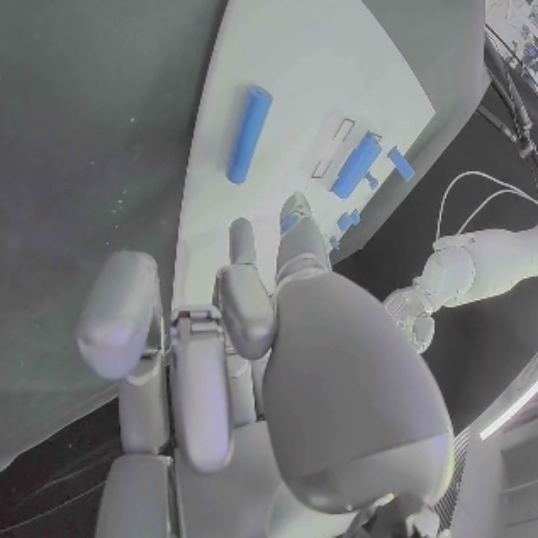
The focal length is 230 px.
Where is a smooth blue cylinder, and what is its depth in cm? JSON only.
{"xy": [258, 100], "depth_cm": 10.5}
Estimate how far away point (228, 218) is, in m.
0.189
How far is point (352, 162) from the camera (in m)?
0.209
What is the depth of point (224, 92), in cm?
10.3
